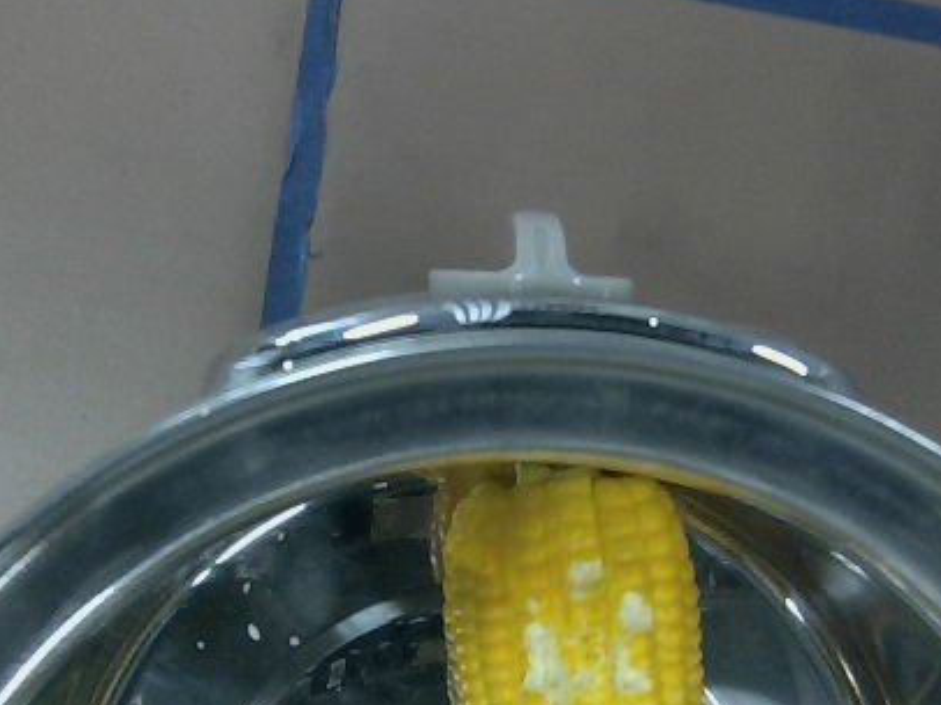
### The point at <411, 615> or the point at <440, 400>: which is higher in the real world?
The point at <440, 400>

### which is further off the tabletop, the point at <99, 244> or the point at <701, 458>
The point at <701, 458>

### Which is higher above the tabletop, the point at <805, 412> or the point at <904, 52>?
The point at <805, 412>

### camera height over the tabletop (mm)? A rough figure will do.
287 millimeters

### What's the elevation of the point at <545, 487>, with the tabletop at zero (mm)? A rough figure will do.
98 millimeters

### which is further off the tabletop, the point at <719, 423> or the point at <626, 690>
The point at <719, 423>

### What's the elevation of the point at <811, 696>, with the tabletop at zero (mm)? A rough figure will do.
53 millimeters

